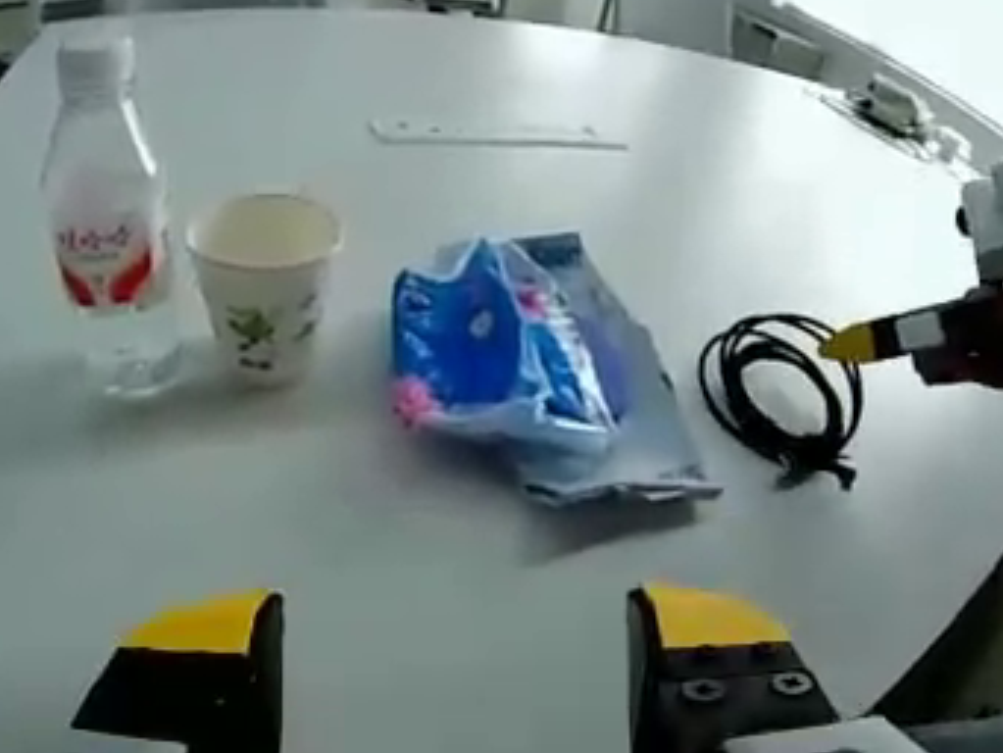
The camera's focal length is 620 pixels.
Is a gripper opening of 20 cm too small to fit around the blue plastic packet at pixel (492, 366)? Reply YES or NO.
NO
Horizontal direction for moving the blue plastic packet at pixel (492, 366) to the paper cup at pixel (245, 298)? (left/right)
left
